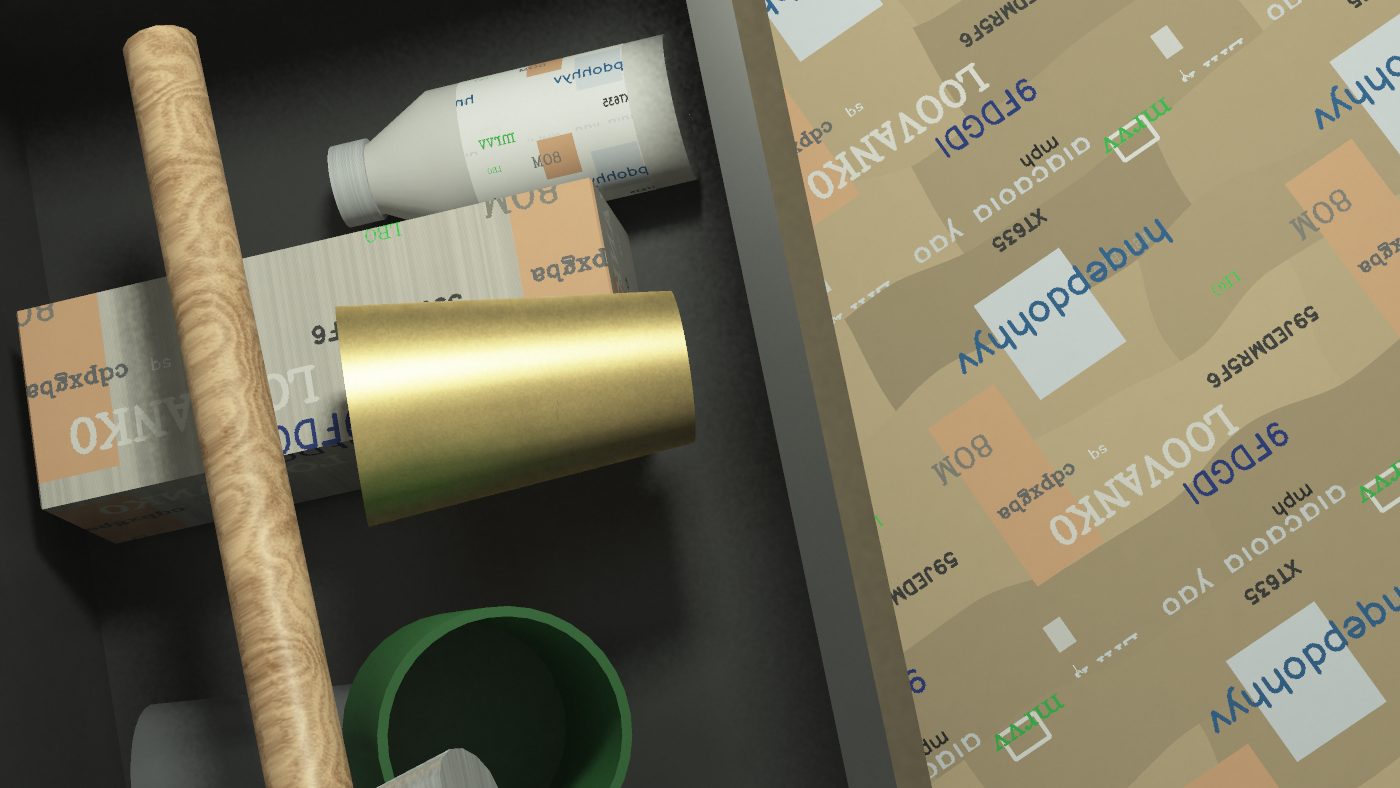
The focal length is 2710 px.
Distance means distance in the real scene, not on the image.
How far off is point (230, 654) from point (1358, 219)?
1.422 ft

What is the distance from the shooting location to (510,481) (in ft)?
2.82

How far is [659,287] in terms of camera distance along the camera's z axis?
38.73 inches

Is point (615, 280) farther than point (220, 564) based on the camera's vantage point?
No

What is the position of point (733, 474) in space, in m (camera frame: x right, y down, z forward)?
(0.012, 0.029, 0.969)

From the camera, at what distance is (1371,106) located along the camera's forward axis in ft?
3.15

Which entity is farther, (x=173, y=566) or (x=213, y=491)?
(x=173, y=566)

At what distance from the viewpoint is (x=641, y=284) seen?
98.5 centimetres

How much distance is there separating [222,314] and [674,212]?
205 millimetres

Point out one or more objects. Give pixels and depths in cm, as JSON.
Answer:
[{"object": "cup", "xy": [508, 392], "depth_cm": 84.4}]

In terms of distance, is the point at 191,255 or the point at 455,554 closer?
the point at 191,255

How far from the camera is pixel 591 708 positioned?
836 mm

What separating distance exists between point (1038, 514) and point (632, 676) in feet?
0.51

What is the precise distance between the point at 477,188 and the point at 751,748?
0.22 metres

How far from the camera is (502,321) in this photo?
0.85 m

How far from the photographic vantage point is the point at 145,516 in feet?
3.16

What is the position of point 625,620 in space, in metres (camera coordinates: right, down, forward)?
(-0.027, 0.081, 0.966)

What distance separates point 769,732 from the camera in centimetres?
95.3
